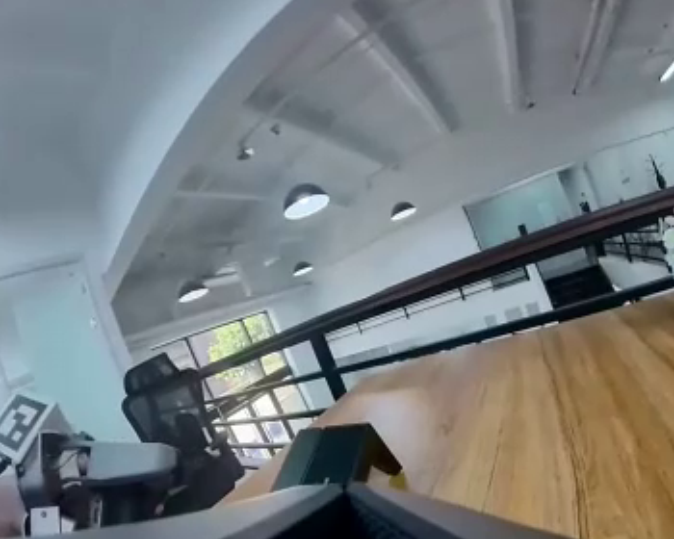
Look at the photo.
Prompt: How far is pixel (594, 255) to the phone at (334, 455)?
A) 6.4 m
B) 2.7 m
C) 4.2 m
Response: A

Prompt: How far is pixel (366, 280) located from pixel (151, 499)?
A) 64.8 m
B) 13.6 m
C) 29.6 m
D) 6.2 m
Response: D

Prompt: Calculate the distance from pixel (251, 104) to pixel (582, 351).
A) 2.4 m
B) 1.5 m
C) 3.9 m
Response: C

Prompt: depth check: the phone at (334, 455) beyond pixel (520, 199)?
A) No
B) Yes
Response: A

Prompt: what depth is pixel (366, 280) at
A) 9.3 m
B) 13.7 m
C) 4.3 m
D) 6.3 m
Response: D

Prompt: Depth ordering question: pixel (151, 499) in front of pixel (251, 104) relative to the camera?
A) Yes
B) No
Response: A

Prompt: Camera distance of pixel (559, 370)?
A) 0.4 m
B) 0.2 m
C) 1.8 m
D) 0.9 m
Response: A

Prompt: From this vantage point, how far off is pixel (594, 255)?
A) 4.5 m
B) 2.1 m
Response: A

